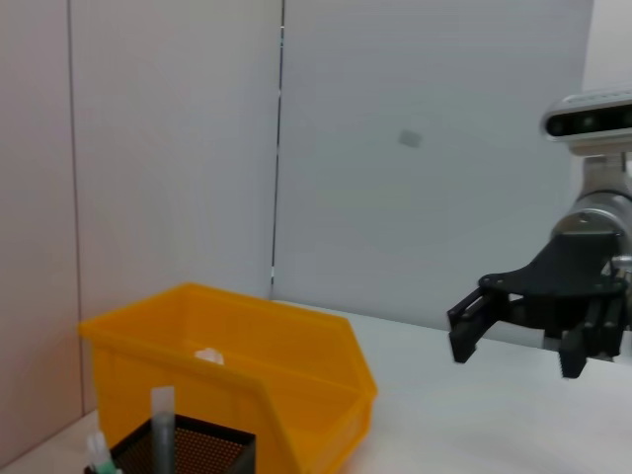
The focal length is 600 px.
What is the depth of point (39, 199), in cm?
49.3
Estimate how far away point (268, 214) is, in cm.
88.2
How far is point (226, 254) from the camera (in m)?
0.79
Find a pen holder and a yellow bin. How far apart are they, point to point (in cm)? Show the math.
Pen holder: at (209, 448), depth ≈ 36.5 cm
Yellow bin: at (292, 384), depth ≈ 55.3 cm
Difference across the image ≈ 4.5 cm
Depth difference = 55.3 - 36.5 = 18.8 cm
Straight-line distance = √(difference across the image² + depth difference²) = √(4.5² + 18.8²) = 19.3 cm
